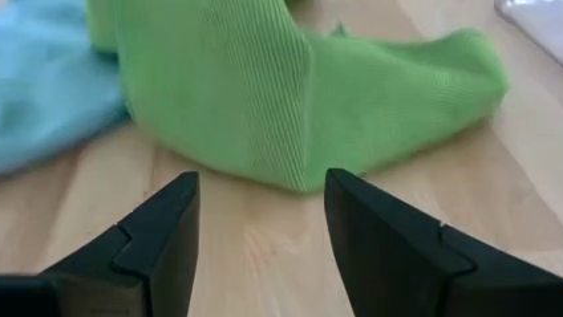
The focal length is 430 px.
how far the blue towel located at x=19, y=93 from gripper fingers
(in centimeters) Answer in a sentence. The distance separating the blue towel located at x=19, y=93 from the fingertips is 22.2 centimeters.
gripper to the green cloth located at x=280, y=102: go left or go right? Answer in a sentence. For alignment with the green cloth located at x=280, y=102, the direction of travel is right.
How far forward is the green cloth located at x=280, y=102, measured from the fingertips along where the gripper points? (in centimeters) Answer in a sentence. Projected onto the approach axis, the distance from the fingertips to the green cloth located at x=280, y=102 comes to 9.4 centimeters.
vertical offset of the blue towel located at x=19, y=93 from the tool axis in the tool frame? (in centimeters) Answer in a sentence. For the arm to point straight at the blue towel located at x=19, y=93, its up/down shift in the end effector's frame is 3.0 centimeters down.
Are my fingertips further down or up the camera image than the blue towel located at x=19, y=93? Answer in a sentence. In the camera image, the fingertips appear further down.
